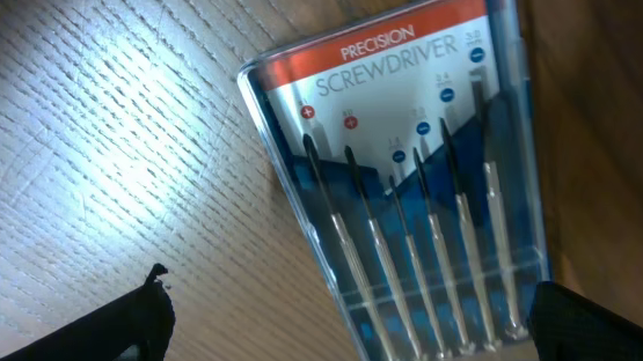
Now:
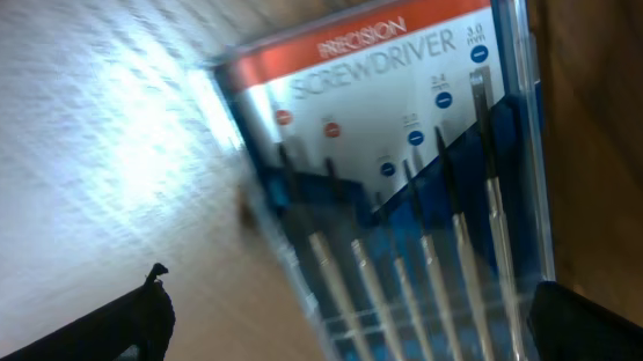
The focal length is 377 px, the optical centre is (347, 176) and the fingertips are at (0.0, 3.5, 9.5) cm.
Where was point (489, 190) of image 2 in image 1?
[487, 172]
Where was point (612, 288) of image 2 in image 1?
[594, 258]
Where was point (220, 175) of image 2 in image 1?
[251, 164]
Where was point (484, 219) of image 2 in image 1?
[483, 198]
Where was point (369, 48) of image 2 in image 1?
[383, 51]
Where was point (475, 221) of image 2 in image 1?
[475, 200]
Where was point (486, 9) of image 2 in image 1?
[482, 17]
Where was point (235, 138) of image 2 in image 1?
[267, 130]
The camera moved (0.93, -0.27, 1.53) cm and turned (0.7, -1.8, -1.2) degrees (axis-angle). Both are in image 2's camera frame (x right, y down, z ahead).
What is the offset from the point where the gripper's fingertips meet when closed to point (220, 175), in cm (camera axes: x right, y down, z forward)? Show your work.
Match in image 1: (251, 164)
Lens distortion: small
Corrected for the turn = (251, 164) rotated by (-0.7, 1.8, 1.2) degrees = (264, 167)
Shift in x = 264 - 220 = 44 px
Pixels from centre = 264 - 347 = -83 px
Depth = (focal length · move right - pixels from centre · move ahead) / shift = (377 · 0.93 - (-83) · 1.53) / 44 = (350.61 - (-126.99)) / 44 = 477.6 / 44 = 10.9 cm
Right of the camera = (x - centre x) · depth / focal length = (220 - 347) · 10.9 / 377 = -3.7 cm
Down from the camera = (y - centre y) · depth / focal length = (175 - 176) · 10.9 / 377 = 0.0 cm
Offset = (right, down, depth) - fingertips = (-3.7, 0.0, 10.9) - (0.0, 3.5, 9.5) = (-3.7, -3.5, 1.4) cm
Between the fingers? no
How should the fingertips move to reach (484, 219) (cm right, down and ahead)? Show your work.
Match in image 1: (483, 198)
Lens distortion: small
Corrected for the turn = (483, 198) rotated by (-0.7, 1.8, 1.2) degrees = (496, 206)
Shift in y = 206 - 219 = -13 px
Pixels from centre = 206 - 176 = 30 px
Depth = (focal length · move down - pixels from centre · move ahead) / shift = (377 · (-0.27) - 30 · 1.53) / (-13) = (-101.79 - 45.9) / (-13) = -147.69 / (-13) = 11.4 cm
Right of the camera = (x - centre x) · depth / focal length = (484 - 347) · 11.4 / 377 = 4.1 cm
Down from the camera = (y - centre y) · depth / focal length = (219 - 176) · 11.4 / 377 = 1.3 cm
Offset = (right, down, depth) - fingertips = (4.1, 1.3, 11.4) - (0.0, 3.5, 9.5) = (4.1, -2.2, 1.9) cm
Between the fingers? no
